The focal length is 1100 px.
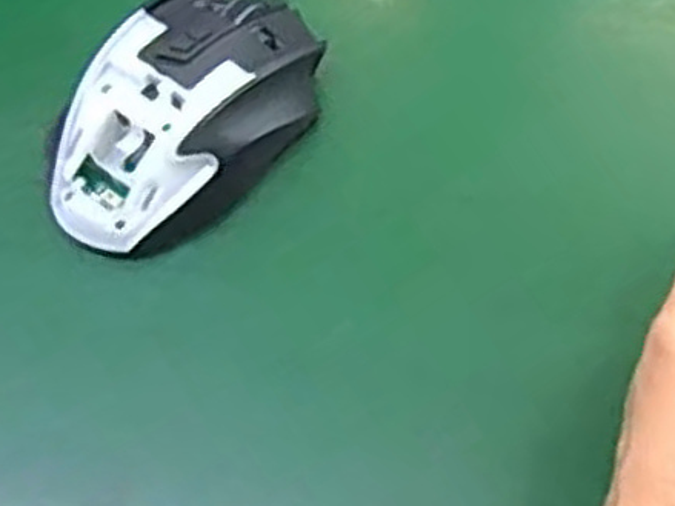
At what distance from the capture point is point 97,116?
383 millimetres

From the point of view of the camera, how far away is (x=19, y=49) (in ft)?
1.441

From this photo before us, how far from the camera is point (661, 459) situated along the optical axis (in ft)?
0.878

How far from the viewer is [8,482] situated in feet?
1.174

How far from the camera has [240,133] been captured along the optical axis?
38.6 cm

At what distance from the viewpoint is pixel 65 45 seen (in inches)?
17.36

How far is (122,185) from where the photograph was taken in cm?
38.6

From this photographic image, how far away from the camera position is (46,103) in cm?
42.7
